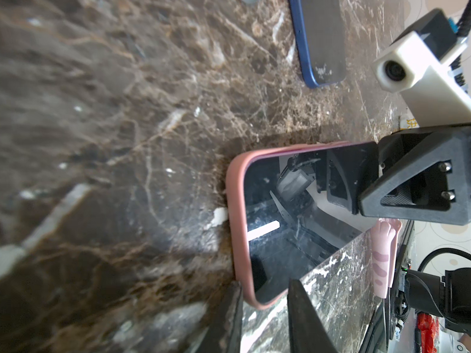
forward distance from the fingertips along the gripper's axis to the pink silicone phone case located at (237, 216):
1.3 centimeters
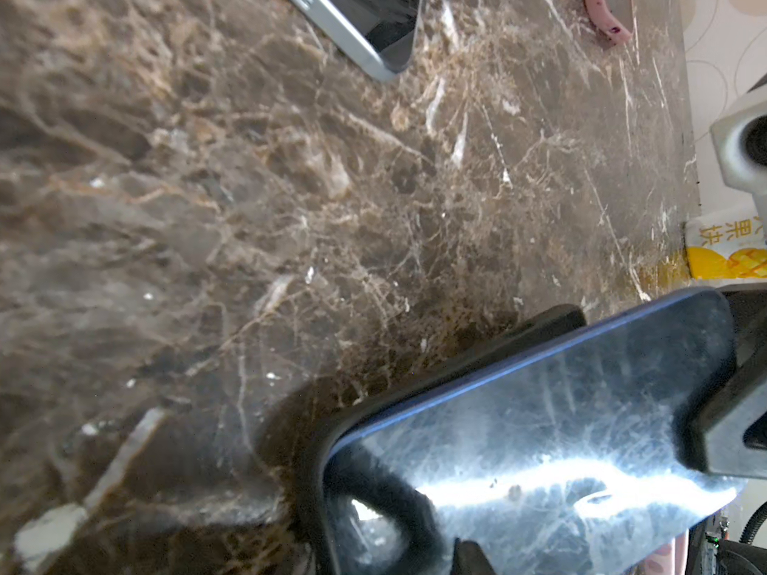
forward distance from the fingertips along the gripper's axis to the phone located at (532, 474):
2.3 centimeters
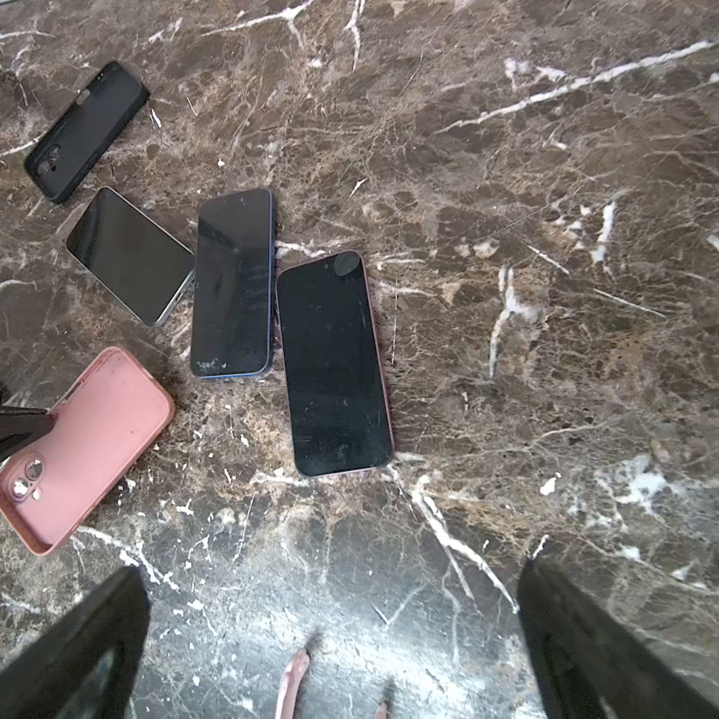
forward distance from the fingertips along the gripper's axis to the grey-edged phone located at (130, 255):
30.2 centimeters
